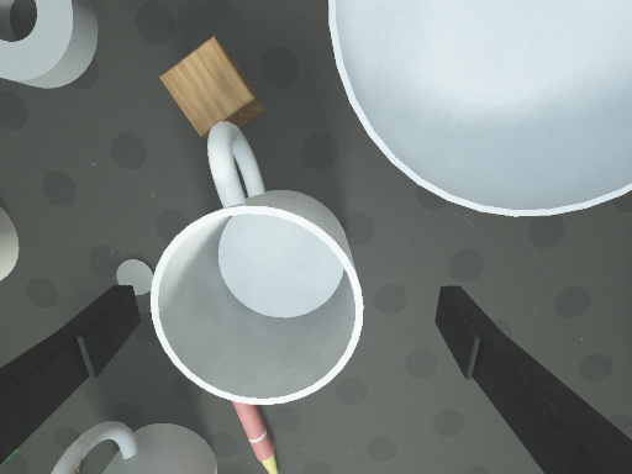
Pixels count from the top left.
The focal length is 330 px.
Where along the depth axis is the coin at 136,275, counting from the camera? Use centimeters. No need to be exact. 22 cm.
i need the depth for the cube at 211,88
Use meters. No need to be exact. 0.16 m.
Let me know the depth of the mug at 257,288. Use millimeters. 214 mm.
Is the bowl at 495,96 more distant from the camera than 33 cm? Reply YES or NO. NO.
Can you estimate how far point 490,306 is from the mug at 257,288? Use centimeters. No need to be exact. 15 cm.
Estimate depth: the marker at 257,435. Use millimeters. 228 mm.
